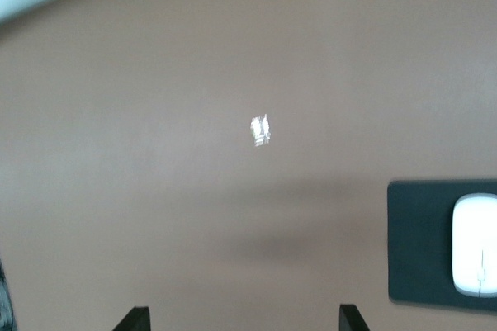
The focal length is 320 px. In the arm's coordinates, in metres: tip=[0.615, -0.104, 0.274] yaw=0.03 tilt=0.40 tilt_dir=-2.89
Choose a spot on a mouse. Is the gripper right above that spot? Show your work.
Mouse: pixel (483, 221)
Spot straight below the gripper: (340, 201)
Error right in the picture ≈ 0.160 m
Error up in the picture ≈ -0.009 m
Picture right, in the arm's axes = (cos(yaw), sin(yaw)) = (cos(0.03), sin(0.03)) = (1.000, 0.030)
Picture up, in the arm's axes = (-sin(yaw), cos(yaw)) = (-0.030, 1.000)
Move = error right * picture right + error up * picture up = 0.160 * (1.000, 0.030) + (-0.009) * (-0.030, 1.000) = (0.160, -0.004) m
Goal = tip + move = (0.615, -0.104) + (0.160, -0.004) = (0.775, -0.108) m
Length of the move = sqrt(0.160^2 + (-0.004)^2) = 0.160 m
Lined up (within 0.02 m)? 0.160 >= 0.02, so no
